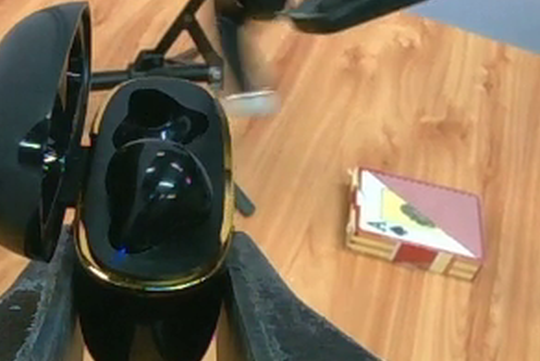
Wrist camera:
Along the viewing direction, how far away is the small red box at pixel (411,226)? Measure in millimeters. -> 548 millimeters.
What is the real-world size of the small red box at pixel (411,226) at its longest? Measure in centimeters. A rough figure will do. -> 9 centimeters.
